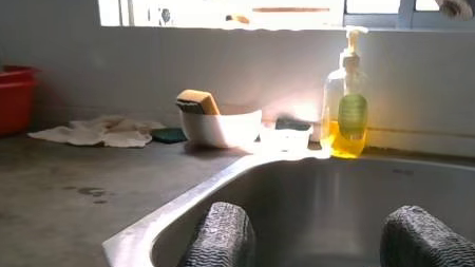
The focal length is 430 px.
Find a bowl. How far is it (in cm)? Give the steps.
Position in the image: (219, 131)
Edge pixels: (183, 129), (259, 129)
Span in pixels = 259 − 183 = 76 px
True span ≈ 12.0 cm
Depth = focal length × true span / span in pixels = 430 × 12.0 / 76 = 67.9 cm
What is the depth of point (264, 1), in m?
0.94
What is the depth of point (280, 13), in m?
0.94
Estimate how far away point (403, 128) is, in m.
0.69
